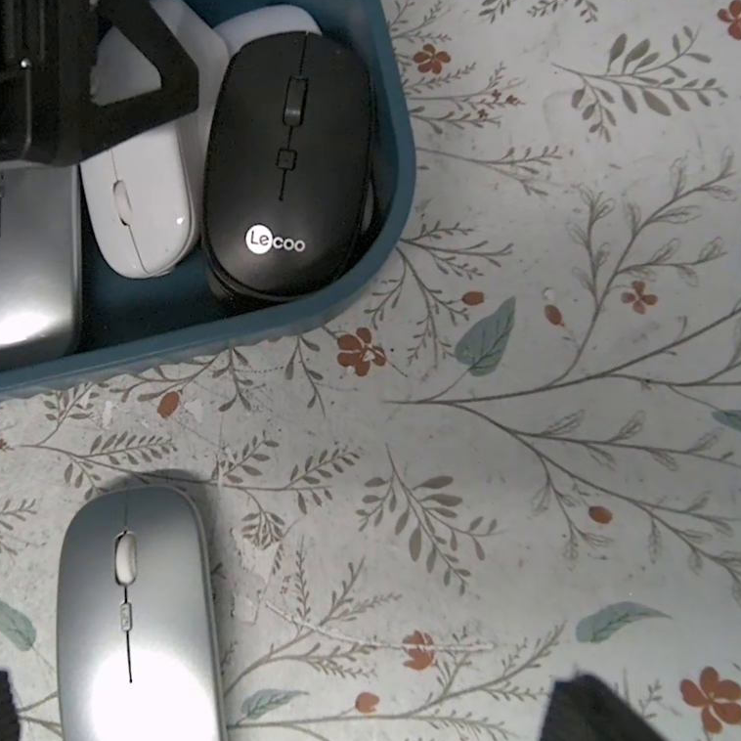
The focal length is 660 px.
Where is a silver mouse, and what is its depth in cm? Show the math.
Location: (140, 663)
Opposite edges: (58, 673), (216, 658)
Apparent size = sqrt((216 - 58)**2 + (673 - 658)**2) = 159 px
Real size ~ 5.5 cm
Depth = focal length * real size / apparent size = 660 * 5.5 / 159 = 22.8 cm
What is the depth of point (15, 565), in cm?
26.0
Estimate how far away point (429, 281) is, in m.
0.268
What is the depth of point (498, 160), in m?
0.276
